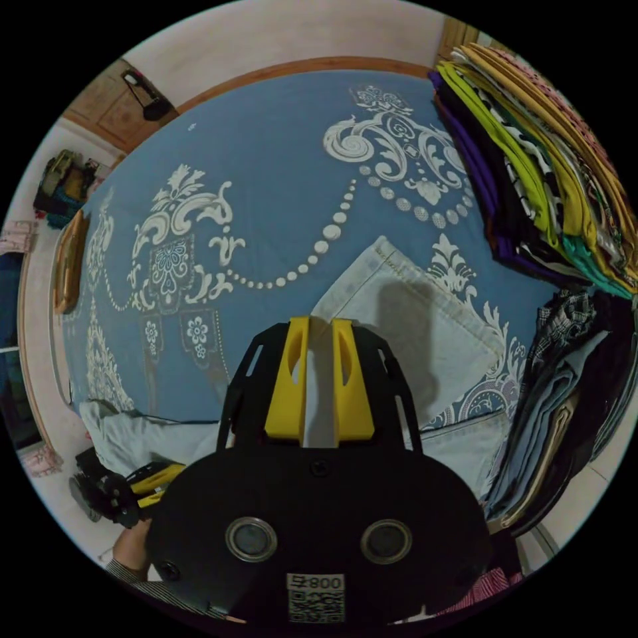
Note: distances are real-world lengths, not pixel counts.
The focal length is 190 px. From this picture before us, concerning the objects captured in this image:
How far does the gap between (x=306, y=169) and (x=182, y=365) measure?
412 millimetres

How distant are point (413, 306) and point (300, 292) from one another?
0.161 metres

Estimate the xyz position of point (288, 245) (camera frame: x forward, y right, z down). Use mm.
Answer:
(259, -51, -119)

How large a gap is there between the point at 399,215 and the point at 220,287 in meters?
0.303

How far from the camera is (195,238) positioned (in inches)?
10.88

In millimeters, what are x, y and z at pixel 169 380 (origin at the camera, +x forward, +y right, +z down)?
(299, -312, 110)

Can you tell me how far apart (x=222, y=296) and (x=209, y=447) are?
11.17 inches

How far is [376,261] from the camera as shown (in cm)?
24.7

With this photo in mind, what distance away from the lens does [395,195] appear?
23.9 cm

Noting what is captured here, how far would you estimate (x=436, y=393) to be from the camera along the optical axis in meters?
0.246

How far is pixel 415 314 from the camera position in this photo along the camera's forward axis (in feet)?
0.805

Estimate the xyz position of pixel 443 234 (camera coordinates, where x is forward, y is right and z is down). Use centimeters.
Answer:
(23.5, 18.7, -14.2)

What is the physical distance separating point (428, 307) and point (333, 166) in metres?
0.272

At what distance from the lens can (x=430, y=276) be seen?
9.49 inches

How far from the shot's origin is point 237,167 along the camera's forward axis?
258 millimetres

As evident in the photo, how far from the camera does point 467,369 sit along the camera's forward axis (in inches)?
9.41

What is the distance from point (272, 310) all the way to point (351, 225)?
6.72 inches

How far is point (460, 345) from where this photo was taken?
239 millimetres
